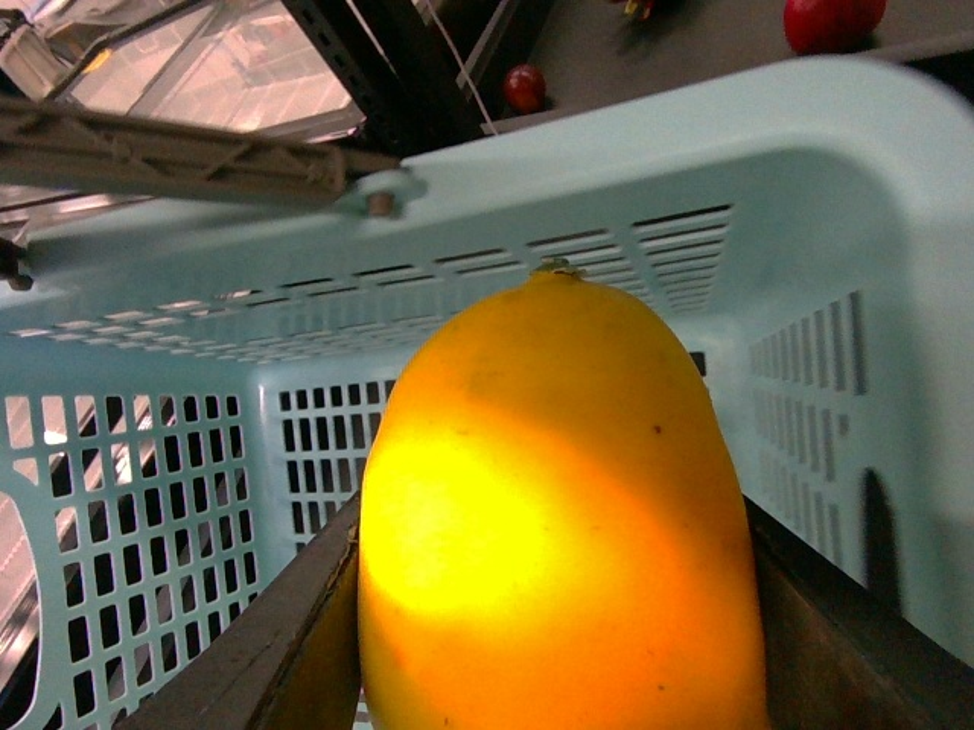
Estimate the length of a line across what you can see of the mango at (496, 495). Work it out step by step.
Actual span ≈ 5.0 cm
Edges: (362, 495), (741, 495)
Span in pixels = 741 - 362 = 379 px
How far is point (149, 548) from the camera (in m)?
0.322
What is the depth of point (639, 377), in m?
0.078
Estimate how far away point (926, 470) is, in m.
0.113
